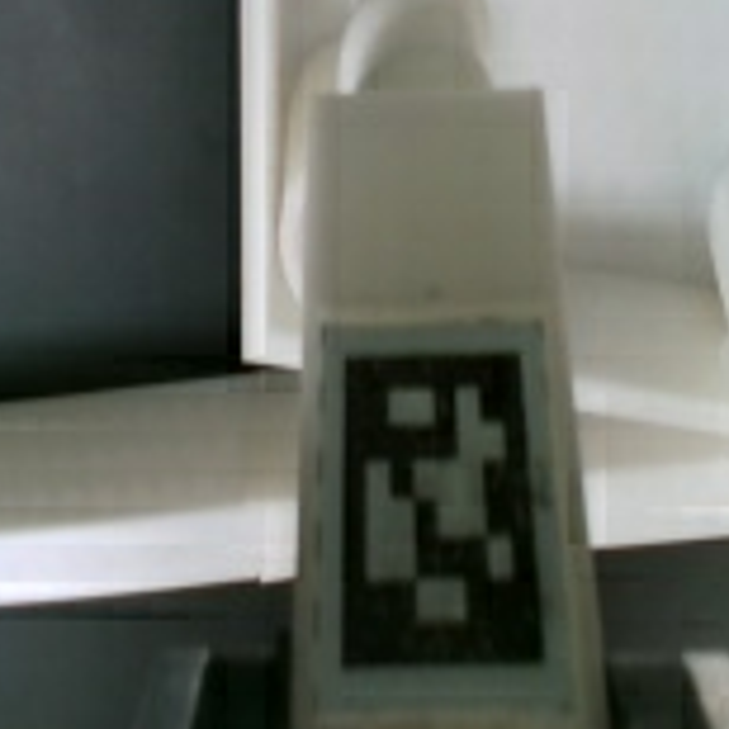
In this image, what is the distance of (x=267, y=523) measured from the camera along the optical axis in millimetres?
222

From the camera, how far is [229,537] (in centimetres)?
22.5

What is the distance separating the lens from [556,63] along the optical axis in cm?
18.5

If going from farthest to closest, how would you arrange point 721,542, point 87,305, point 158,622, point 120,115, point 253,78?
point 158,622
point 721,542
point 87,305
point 120,115
point 253,78

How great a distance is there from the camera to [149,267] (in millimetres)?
220

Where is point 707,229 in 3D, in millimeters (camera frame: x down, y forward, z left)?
(-21, 207, -96)

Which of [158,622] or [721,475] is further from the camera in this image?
[158,622]

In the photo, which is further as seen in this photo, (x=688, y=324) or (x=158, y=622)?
(x=158, y=622)

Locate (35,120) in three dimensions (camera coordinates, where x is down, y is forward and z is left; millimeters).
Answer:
(-36, 200, 87)

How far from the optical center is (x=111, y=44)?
0.621 ft

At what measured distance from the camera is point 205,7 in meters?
0.18

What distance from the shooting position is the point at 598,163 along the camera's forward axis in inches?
7.80

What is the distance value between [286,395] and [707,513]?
12.7 cm

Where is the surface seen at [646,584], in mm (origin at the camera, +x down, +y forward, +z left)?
(47, 281, -106)

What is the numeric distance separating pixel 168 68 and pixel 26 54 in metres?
0.04

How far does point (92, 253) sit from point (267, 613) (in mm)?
113

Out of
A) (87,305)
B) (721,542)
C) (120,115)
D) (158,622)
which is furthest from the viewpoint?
(158,622)

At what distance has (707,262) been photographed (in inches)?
8.34

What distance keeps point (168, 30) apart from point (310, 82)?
38 mm

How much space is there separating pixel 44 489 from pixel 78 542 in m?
0.02

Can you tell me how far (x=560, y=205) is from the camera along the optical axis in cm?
20.4

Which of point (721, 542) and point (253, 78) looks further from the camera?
point (721, 542)

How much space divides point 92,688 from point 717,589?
251 millimetres
